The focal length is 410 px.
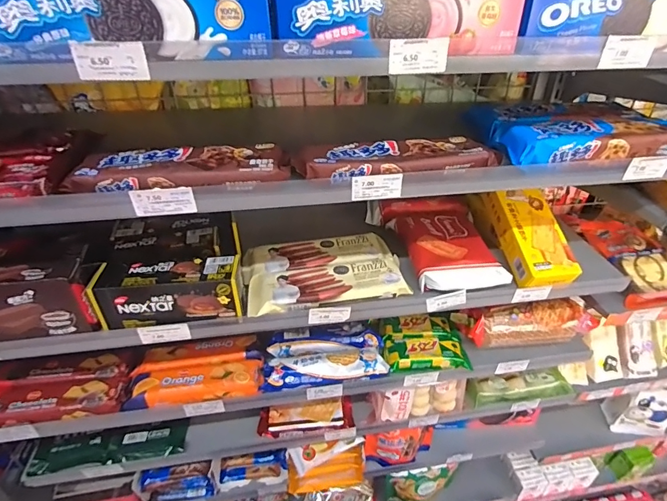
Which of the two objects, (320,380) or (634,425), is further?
(634,425)

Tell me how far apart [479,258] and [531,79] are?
0.379 metres

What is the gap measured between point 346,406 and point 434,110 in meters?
0.528

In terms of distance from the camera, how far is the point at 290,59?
0.352 metres

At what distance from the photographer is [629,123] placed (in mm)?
473

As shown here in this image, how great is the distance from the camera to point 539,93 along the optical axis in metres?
0.699

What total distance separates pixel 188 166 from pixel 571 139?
0.399m

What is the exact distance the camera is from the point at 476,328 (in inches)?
24.72

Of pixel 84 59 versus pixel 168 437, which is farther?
pixel 168 437

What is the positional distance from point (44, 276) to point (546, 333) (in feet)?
2.205

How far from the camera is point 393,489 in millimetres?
866

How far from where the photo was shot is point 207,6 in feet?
1.048

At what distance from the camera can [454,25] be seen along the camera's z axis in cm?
34.7

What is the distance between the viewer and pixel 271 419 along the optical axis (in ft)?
2.210

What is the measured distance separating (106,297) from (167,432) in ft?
1.034

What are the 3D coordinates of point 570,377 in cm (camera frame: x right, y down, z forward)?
(44.2, 23.6, 74.2)

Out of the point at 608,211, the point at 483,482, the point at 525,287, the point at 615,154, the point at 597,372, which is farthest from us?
the point at 483,482

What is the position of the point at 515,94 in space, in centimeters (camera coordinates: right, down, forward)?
(32.2, -27.4, 70.7)

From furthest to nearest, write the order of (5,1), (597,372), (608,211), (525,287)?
(608,211) > (597,372) > (525,287) > (5,1)

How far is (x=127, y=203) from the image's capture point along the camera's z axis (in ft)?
1.329

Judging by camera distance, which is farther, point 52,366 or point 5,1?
point 52,366

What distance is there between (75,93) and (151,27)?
1.270 ft

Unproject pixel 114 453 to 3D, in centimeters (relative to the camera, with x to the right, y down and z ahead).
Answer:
(-34.6, 32.2, 66.9)
